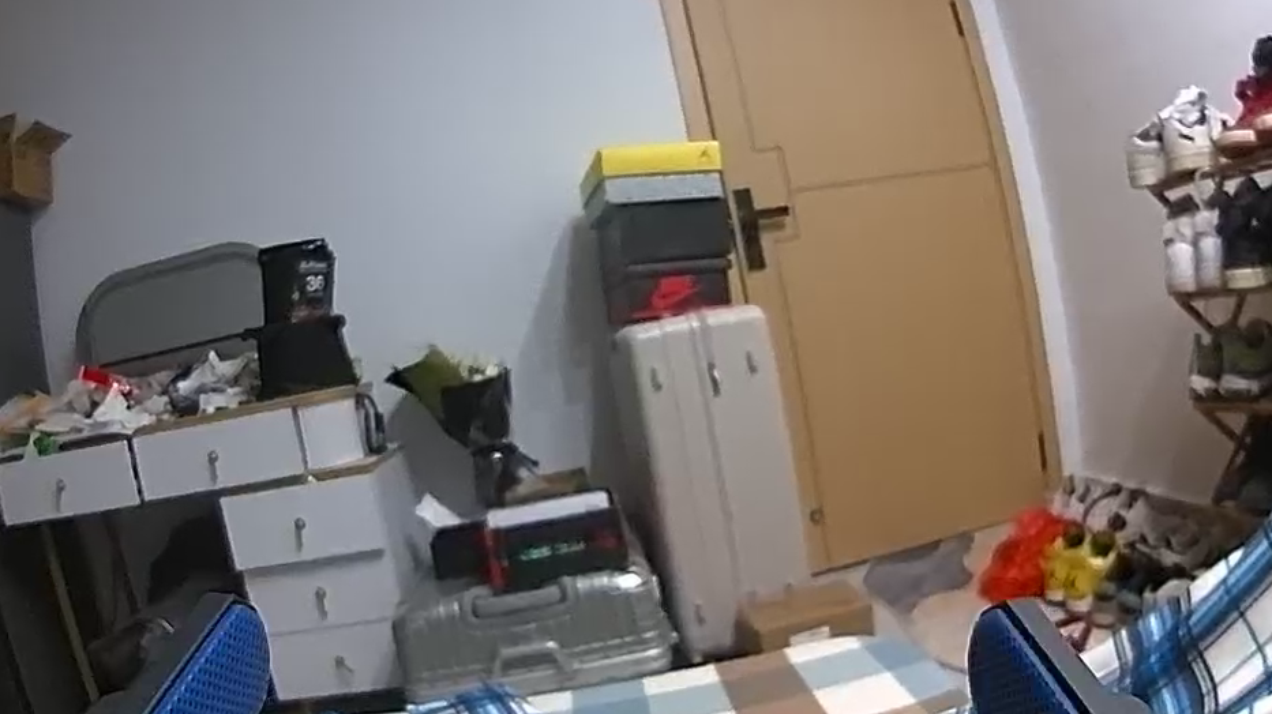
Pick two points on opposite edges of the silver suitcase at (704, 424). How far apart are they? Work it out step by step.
True span ≈ 56.2 cm
Endpoints: (685, 316), (738, 614)
Apparent span = sqrt((738 - 685)^2 + (614 - 316)^2) = 303 px
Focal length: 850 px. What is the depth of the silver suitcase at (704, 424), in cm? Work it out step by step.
Depth = focal length * true span / apparent span = 850 * 56.2 / 303 = 157.7 cm
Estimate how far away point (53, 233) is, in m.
1.826
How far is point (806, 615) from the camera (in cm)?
138.3
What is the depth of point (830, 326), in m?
2.027
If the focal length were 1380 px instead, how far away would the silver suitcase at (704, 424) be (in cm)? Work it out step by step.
Depth = focal length * true span / apparent span = 1380 * 56.2 / 303 = 256.0 cm
